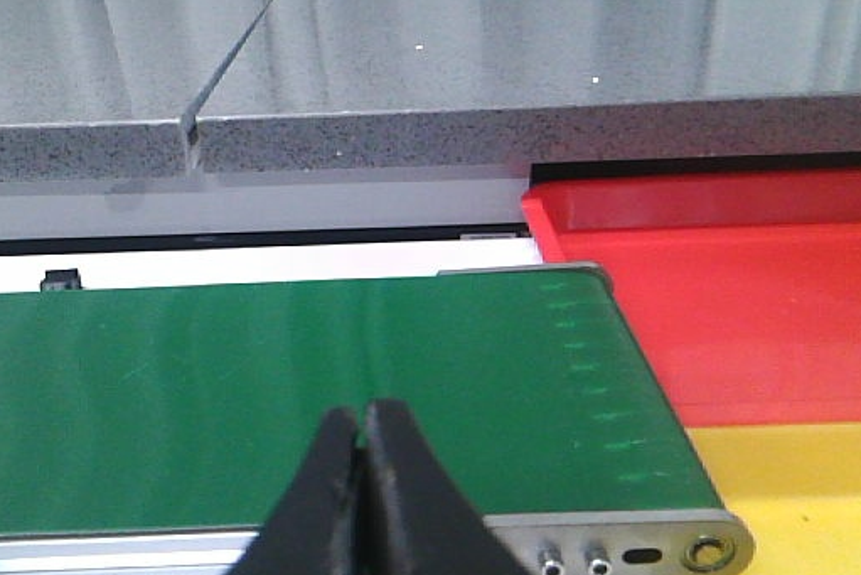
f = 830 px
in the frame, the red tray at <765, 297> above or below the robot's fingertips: Above.
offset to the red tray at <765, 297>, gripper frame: 230 mm right, 127 mm down, 344 mm forward.
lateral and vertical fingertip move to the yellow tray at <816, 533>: 175 mm right, 149 mm down.
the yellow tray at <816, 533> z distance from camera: 325 mm.
